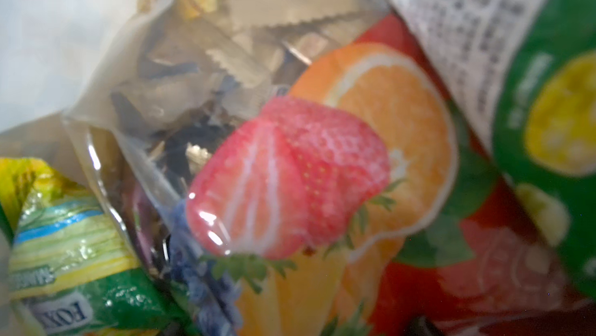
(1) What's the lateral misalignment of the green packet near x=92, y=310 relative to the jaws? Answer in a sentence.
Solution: Compared with the fingertips, the green packet near x=92, y=310 sits off to the side by 6.6 cm to the left.
